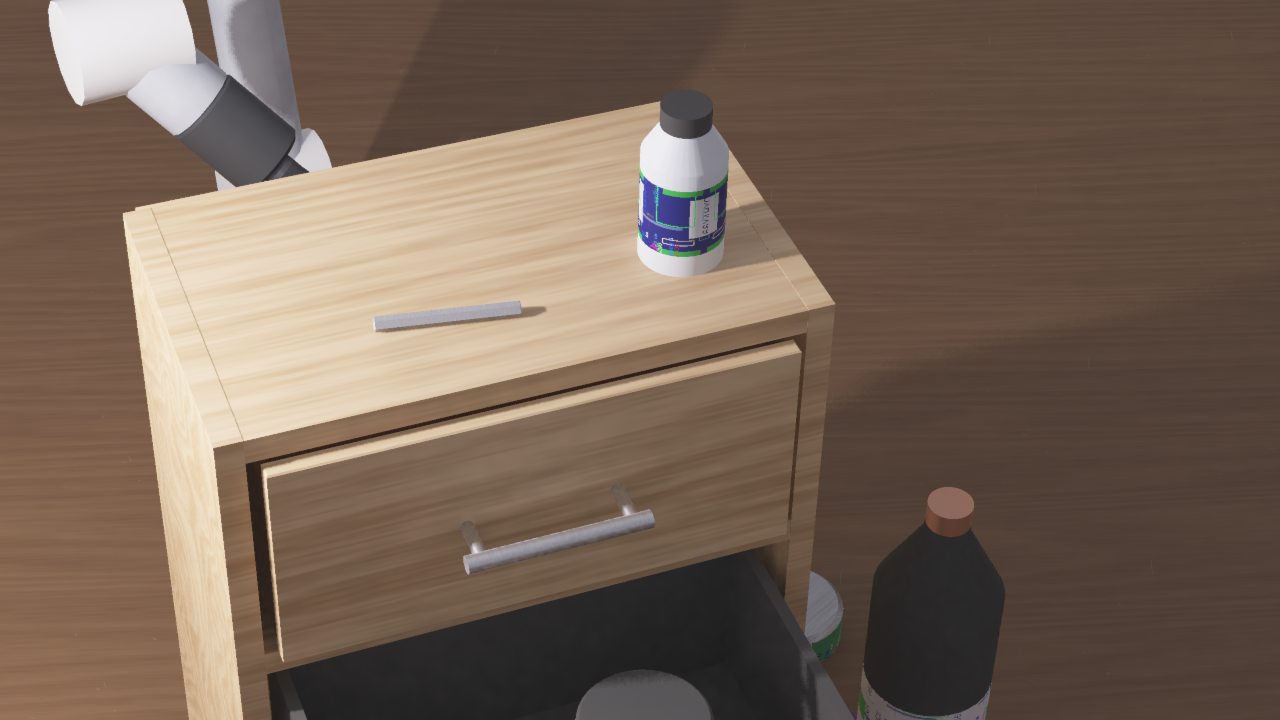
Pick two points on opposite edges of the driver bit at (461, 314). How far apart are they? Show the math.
True size ≈ 8.4 cm
Edges: (373, 324), (520, 308)
Apparent size = √((520 − 373)² + (324 − 308)²) = 148 px
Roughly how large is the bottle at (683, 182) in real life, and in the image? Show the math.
True size ≈ 11.1 cm
Edges: (679, 276), (687, 90)
Apparent size = √((687 − 679)² + (276 − 90)²) = 186 px
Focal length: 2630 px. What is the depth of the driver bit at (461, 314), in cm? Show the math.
Distance = focal length × true size ÷ apparent size = 2630 × 8.4 ÷ 148 = 149.3 cm
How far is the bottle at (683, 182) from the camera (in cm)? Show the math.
Distance = focal length × true size ÷ apparent size = 2630 × 11.1 ÷ 186 = 157.0 cm
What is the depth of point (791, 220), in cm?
242.7
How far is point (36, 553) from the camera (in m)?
2.08
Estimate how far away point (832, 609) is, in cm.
200.2
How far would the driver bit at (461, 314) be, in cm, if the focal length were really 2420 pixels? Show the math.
Distance = focal length × true size ÷ apparent size = 2420 × 8.4 ÷ 148 = 137.4 cm
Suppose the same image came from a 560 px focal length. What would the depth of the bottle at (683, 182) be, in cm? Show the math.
Distance = focal length × true size ÷ apparent size = 560 × 11.1 ÷ 186 = 33.4 cm
